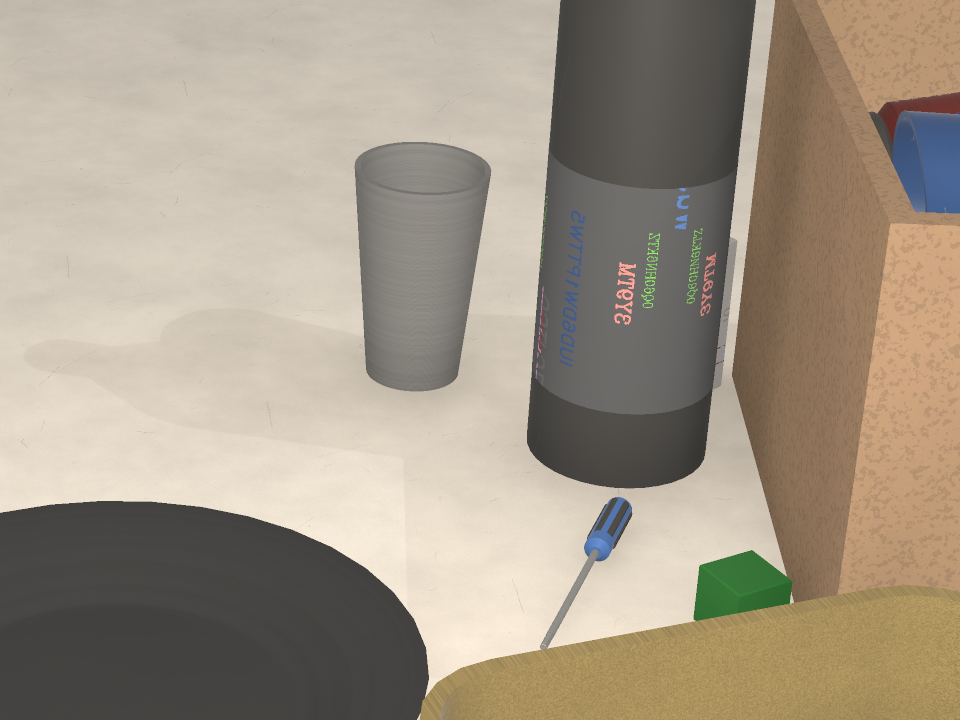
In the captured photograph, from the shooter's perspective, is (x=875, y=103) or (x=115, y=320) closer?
(x=875, y=103)

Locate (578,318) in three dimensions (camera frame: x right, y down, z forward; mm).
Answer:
(46, -19, 1224)

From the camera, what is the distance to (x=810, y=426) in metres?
1.149

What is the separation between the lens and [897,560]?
1.071 metres

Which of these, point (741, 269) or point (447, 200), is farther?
point (741, 269)

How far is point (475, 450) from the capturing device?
50.40 inches

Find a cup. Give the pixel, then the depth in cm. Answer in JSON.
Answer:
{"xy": [418, 258], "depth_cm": 129.0}

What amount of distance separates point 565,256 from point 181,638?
25.7 centimetres

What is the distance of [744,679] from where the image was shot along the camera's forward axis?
40.11 inches

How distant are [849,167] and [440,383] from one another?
0.318 meters

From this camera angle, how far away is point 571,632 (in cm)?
114.0

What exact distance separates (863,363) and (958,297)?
48mm

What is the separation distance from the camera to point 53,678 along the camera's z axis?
3.537ft

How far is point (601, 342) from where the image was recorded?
122.3cm

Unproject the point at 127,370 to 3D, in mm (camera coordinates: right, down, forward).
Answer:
(-178, 5, 1333)

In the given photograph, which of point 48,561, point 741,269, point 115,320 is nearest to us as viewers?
point 48,561

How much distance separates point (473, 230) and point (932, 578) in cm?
32.9

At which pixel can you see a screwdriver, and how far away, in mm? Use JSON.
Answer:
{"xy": [595, 551], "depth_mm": 1186}

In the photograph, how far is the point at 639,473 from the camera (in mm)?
1253
